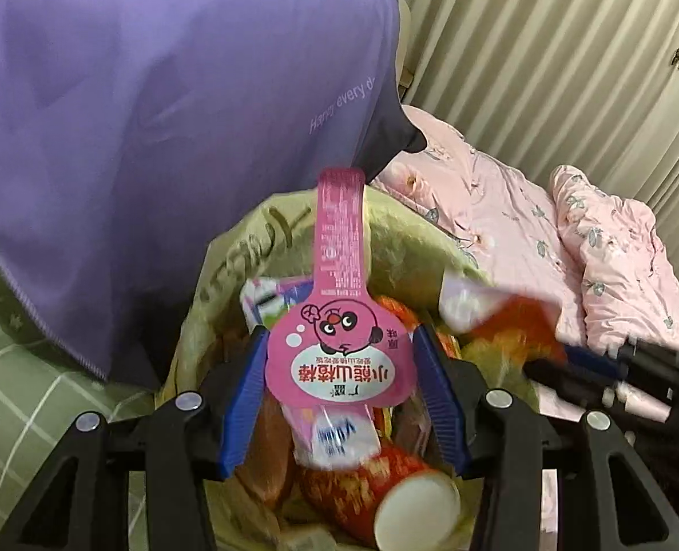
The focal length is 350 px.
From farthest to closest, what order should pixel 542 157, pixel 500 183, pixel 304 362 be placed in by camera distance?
pixel 542 157 → pixel 500 183 → pixel 304 362

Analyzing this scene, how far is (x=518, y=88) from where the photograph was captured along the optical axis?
58.23 inches

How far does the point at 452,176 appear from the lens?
1.014 metres

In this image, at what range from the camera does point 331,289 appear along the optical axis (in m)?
0.131

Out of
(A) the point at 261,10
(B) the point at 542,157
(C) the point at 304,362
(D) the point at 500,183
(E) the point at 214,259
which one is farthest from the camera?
(B) the point at 542,157

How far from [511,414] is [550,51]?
1944mm

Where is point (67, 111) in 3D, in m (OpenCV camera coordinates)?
(-0.163, -0.094, 0.145)

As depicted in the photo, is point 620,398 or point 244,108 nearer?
point 620,398

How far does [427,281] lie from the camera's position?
0.235m

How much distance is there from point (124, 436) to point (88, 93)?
195mm

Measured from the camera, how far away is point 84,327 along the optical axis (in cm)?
19.7

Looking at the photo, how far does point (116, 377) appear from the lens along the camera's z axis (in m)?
0.247

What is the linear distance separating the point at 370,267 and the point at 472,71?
5.836 ft

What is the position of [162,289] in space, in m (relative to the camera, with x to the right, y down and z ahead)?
(-0.164, 0.015, 0.297)

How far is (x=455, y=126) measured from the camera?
175.5cm

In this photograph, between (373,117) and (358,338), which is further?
(373,117)

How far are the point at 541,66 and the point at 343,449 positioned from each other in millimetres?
1938

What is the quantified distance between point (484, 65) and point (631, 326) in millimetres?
1416

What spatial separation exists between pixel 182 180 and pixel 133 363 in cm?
17.0

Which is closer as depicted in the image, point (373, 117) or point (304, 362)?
point (304, 362)

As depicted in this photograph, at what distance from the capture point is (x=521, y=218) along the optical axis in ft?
3.851

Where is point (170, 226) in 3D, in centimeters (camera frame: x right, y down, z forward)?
(-14.0, -3.9, 26.5)

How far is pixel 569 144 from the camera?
156.9 cm
